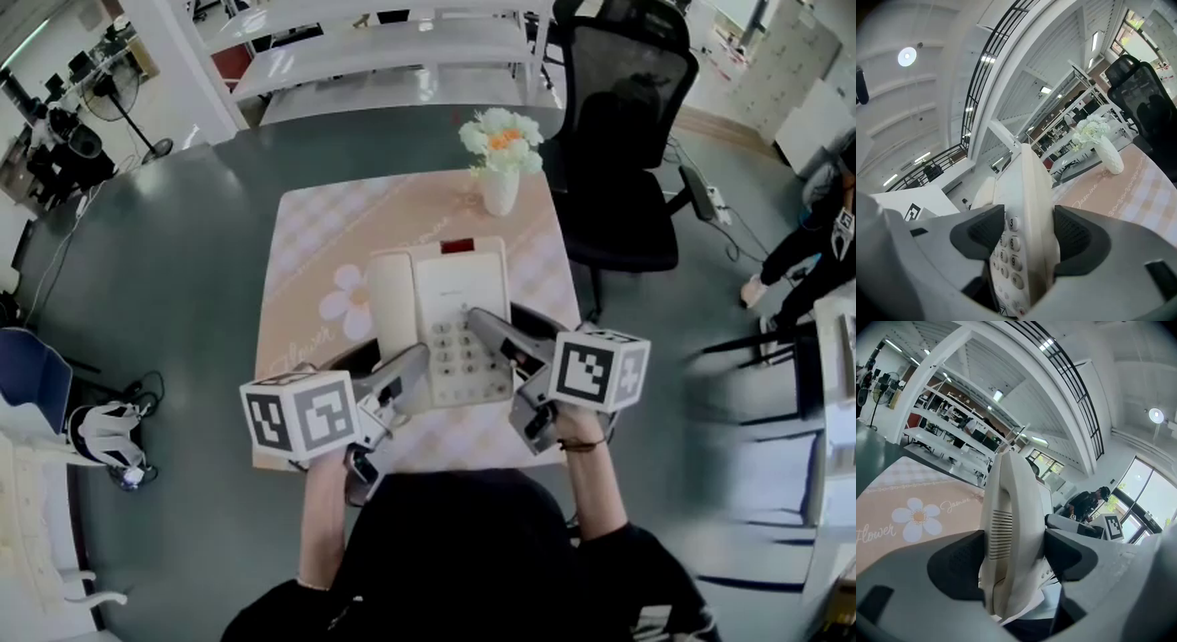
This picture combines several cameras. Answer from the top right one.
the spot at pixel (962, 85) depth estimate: 409 cm.
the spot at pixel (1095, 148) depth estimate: 28 cm.
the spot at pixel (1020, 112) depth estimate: 391 cm.
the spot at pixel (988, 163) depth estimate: 565 cm.
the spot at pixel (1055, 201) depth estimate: 52 cm.
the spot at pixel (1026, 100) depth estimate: 320 cm.
